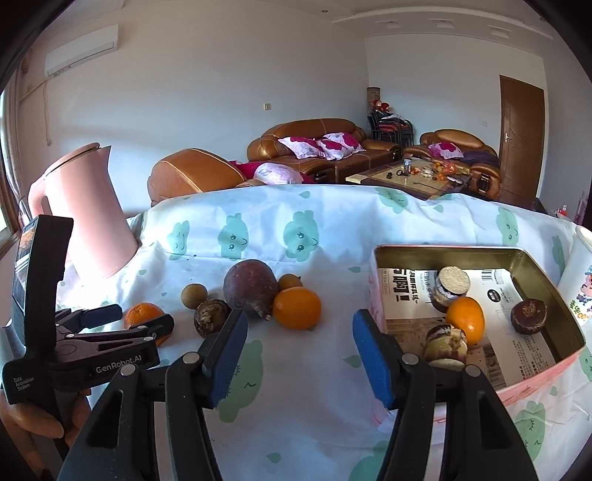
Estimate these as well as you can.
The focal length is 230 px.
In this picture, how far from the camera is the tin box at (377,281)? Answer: I'd estimate 15.8 cm.
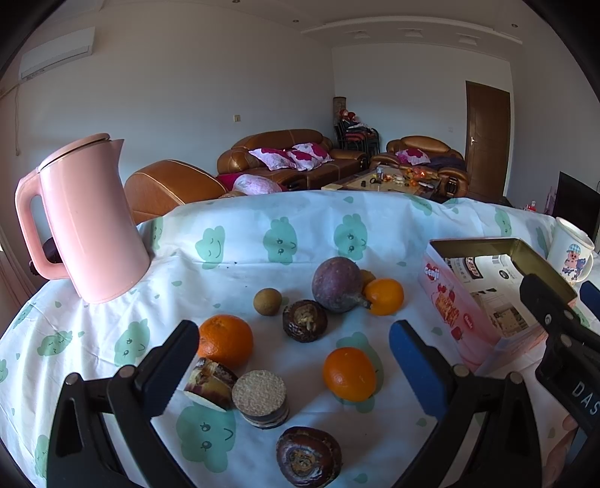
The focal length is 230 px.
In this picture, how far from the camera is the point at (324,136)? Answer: I'd estimate 373.6 cm.
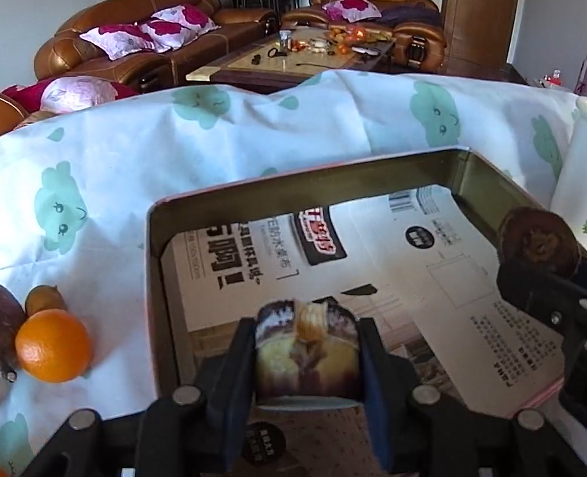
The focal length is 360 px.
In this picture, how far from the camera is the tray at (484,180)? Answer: I'd estimate 20.1 cm.
